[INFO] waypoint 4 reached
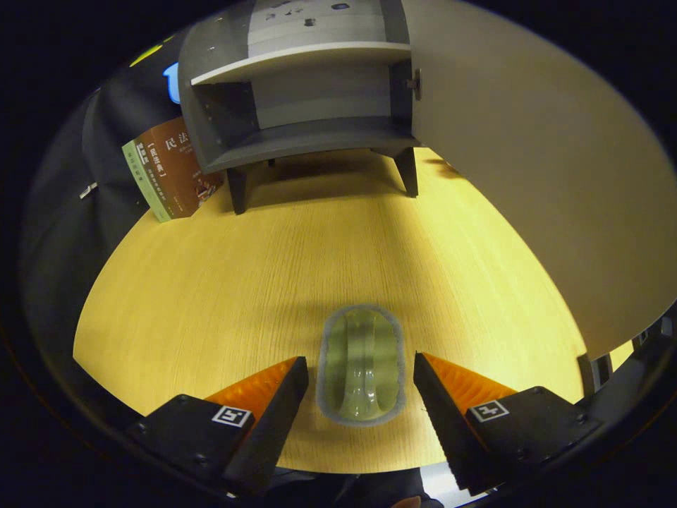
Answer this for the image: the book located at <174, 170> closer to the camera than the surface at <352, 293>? No.
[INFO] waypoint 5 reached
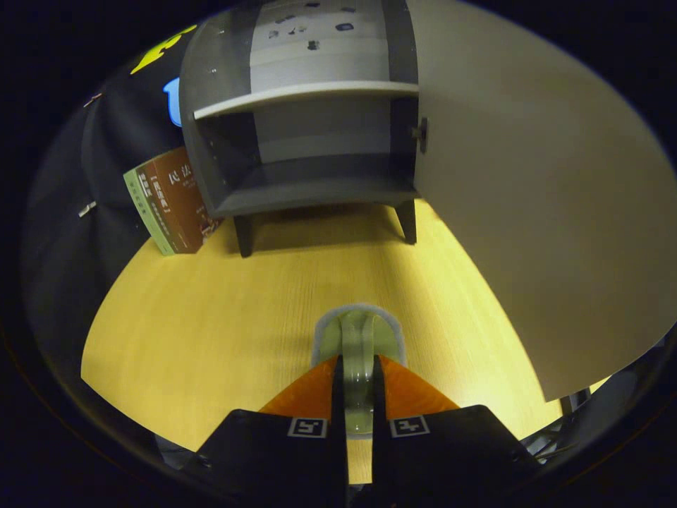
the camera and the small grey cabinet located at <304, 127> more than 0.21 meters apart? Yes.
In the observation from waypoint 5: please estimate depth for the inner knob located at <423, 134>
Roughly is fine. Roughly 0.26 meters.
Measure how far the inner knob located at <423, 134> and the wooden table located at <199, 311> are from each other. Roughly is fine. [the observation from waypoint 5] Roughly 0.45 meters.
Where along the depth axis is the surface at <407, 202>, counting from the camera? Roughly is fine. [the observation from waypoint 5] Roughly 0.39 meters.
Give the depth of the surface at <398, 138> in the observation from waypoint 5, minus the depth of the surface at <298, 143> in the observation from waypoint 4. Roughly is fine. 0.12 meters.
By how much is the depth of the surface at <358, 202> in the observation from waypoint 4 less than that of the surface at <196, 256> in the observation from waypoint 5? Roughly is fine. 0.06 meters.
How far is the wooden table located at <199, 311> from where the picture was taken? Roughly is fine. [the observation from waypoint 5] Roughly 0.32 meters.
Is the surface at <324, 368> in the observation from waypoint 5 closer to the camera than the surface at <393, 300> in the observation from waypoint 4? Yes.
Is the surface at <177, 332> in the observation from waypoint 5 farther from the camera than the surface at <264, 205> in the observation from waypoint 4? No.
